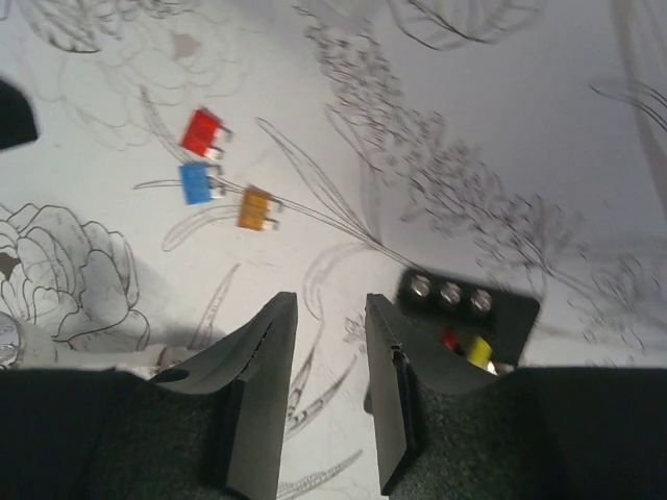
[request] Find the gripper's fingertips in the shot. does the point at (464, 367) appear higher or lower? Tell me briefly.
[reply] In the shot, the point at (464, 367) appears lower than the gripper's fingertips.
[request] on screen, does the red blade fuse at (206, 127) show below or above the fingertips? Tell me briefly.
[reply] In the image, the red blade fuse at (206, 127) is above the fingertips.
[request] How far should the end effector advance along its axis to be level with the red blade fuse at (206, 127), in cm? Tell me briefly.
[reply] Something like 8.4 centimeters.
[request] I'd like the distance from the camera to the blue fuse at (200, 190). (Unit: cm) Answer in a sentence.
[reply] I'd say 19.8 centimeters.
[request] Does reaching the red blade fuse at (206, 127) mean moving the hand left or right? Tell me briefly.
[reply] The red blade fuse at (206, 127)? left.
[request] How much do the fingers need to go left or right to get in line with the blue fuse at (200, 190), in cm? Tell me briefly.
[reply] 6.0 centimeters to the left, roughly.
